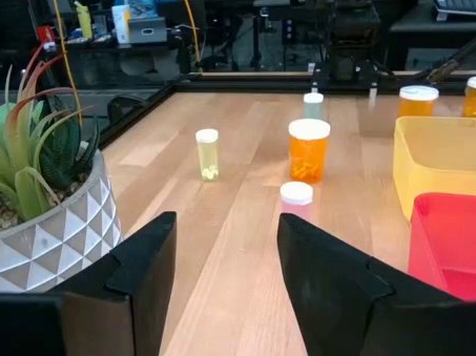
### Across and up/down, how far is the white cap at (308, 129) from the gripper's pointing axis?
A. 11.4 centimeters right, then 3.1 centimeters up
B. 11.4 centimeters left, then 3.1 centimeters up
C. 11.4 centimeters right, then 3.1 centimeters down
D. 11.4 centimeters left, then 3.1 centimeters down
C

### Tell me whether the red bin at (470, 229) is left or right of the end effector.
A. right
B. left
A

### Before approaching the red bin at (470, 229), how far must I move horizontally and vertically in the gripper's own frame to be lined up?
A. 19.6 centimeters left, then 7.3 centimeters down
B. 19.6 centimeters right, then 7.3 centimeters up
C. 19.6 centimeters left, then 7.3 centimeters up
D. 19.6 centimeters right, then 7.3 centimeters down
D

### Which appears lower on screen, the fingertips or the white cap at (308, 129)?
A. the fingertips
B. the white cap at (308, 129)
A

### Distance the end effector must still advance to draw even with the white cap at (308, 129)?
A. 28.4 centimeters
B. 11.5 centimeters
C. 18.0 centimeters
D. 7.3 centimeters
A

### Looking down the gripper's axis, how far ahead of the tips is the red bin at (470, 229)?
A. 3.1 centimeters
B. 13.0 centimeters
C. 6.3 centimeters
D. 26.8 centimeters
B

